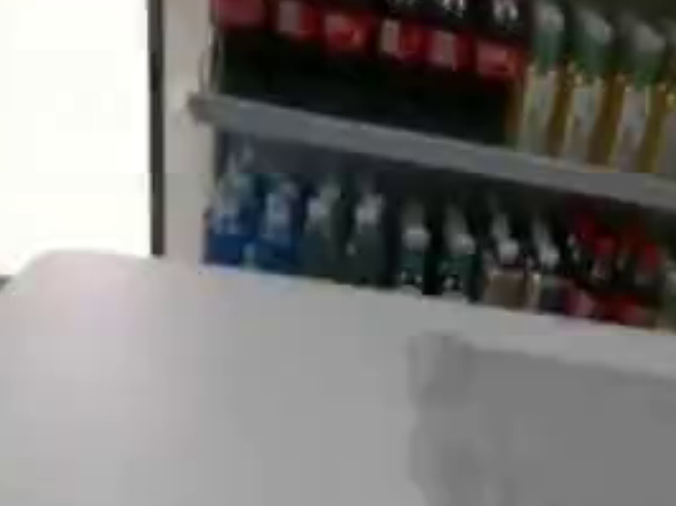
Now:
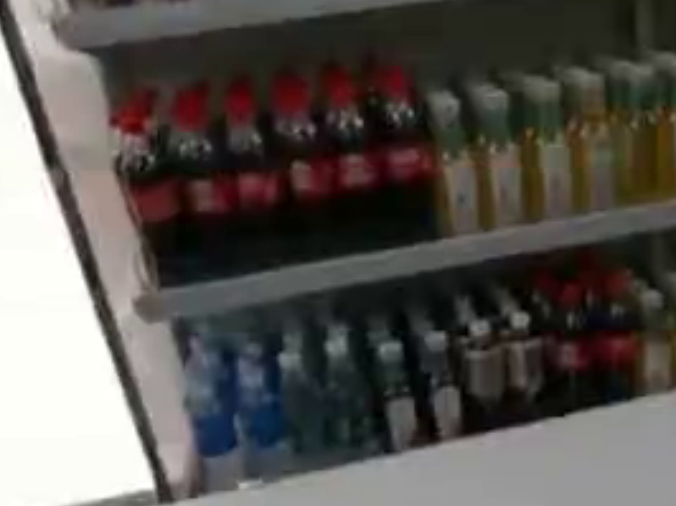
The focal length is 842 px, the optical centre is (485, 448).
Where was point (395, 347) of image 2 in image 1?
[422, 235]
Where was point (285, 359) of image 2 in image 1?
[315, 209]
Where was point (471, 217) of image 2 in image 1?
[539, 138]
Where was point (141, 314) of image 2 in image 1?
[191, 112]
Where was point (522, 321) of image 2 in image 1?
[549, 257]
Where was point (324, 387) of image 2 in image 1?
[342, 248]
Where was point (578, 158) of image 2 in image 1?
[657, 119]
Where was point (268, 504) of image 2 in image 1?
[252, 292]
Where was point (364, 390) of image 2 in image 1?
[380, 265]
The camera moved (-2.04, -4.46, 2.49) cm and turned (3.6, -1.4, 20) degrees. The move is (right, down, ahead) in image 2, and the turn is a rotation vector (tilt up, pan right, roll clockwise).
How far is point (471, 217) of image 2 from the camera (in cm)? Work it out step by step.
Same point in image 1: (539, 138)
Lens distortion: small
Without the rotation = (539, 138) rotated by (-3.6, 1.4, -20) degrees = (460, 192)
Parallax in y = 192 − 217 = -25 px
Pixels from centre = 192 − 448 = -256 px
Depth = (focal length × move down − pixels from centre × move ahead) ÷ parallax = (842 × (-4.46) − (-256) × 2.49) ÷ (-25) = (-3755.32 − (-637.44)) ÷ (-25) = -3117.88 ÷ (-25) = 124.7 cm
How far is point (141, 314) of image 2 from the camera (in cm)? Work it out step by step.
Same point in image 1: (191, 112)
Lens distortion: small
Without the rotation = (191, 112) rotated by (-3.6, 1.4, -20) degrees = (134, 286)
Parallax in y = 286 − 314 = -28 px
Pixels from centre = 286 − 448 = -162 px
Depth = (focal length × move down − pixels from centre × move ahead) ÷ parallax = (842 × (-4.46) − (-162) × 2.49) ÷ (-28) = (-3755.32 − (-403.38)) ÷ (-28) = -3351.94 ÷ (-28) = 119.7 cm
